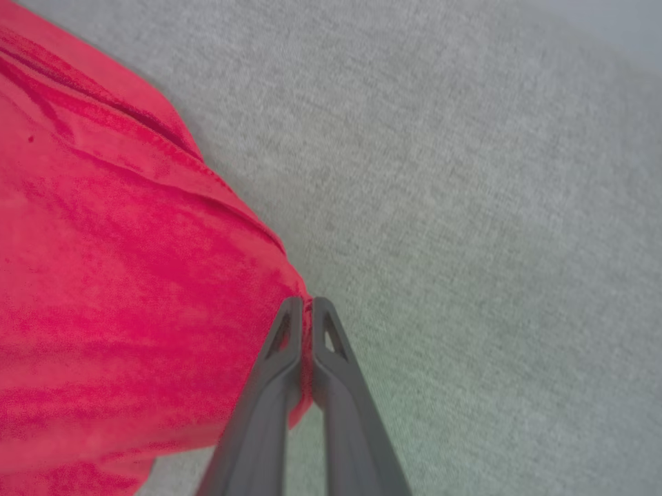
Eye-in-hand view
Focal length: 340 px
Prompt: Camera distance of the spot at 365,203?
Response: 13.3cm

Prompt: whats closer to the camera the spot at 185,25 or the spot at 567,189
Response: the spot at 185,25

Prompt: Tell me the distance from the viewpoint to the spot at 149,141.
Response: 11.2cm

